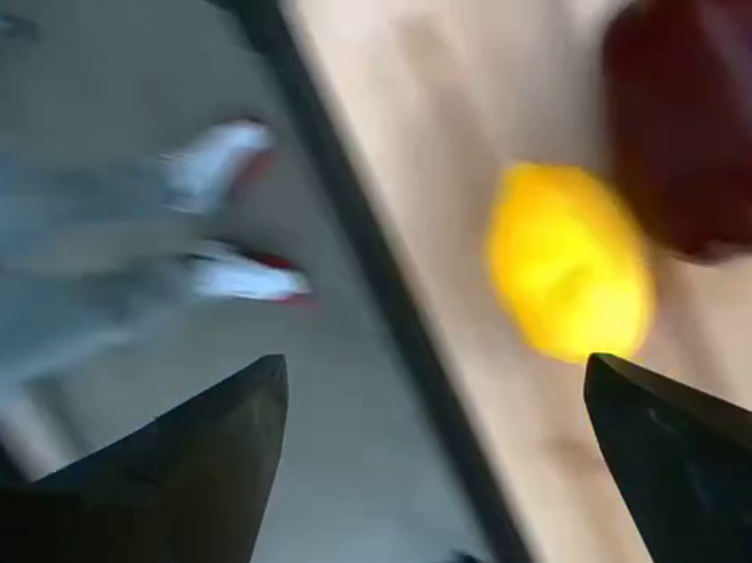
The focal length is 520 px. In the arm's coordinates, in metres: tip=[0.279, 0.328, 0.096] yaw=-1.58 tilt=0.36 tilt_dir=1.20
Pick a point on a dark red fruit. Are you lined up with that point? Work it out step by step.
Dark red fruit: pixel (748, 120)
Spot straight below the gripper: (496, 306)
Error right in the picture ≈ 0.059 m
Error up in the picture ≈ 0.055 m
Picture right, in the arm's axes = (cos(yaw), sin(yaw)) = (cos(-1.58), sin(-1.58)) = (-0.009, -1.000)
Picture up, in the arm's axes = (-sin(yaw), cos(yaw)) = (1.000, -0.009)
Move = error right × picture right + error up × picture up = 0.059 × (-0.009, -1.000) + 0.055 × (1.000, -0.009) = (0.054, -0.059) m
New position = tip + move = (0.279, 0.328) + (0.054, -0.059) = (0.333, 0.269) m
Length of the move = √(0.054² + (-0.059)²) = 0.080 m
Lined up (within 0.02 m)? 0.080 ≥ 0.02, so no
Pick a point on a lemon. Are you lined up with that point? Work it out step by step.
Lemon: pixel (567, 263)
Spot straight below the gripper: (496, 306)
Error right in the picture ≈ 0.021 m
Error up in the picture ≈ 0.016 m
Picture right, in the arm's axes = (cos(yaw), sin(yaw)) = (cos(-1.58), sin(-1.58)) = (-0.009, -1.000)
Picture up, in the arm's axes = (-sin(yaw), cos(yaw)) = (1.000, -0.009)
Move = error right × picture right + error up × picture up = 0.021 × (-0.009, -1.000) + 0.016 × (1.000, -0.009) = (0.016, -0.021) m
New position = tip + move = (0.279, 0.328) + (0.016, -0.021) = (0.295, 0.307) m
Length of the move = √(0.016² + (-0.021)²) = 0.026 m
Lined up (within 0.02 m)? 0.026 ≥ 0.02, so no
